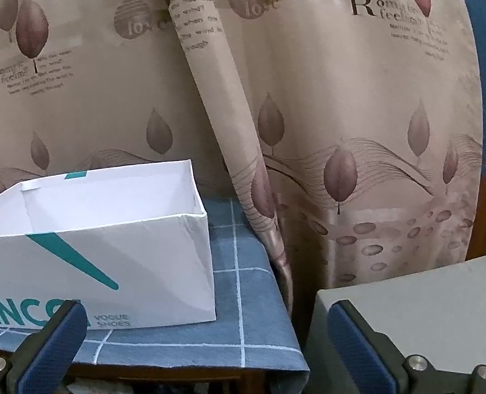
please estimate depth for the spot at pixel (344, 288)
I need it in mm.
347 mm

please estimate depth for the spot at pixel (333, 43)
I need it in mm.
383 mm

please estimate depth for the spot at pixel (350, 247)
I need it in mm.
490 mm

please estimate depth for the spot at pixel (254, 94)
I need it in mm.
480 mm

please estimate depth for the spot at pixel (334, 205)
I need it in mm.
470 mm

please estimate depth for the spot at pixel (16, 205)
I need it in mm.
346 mm

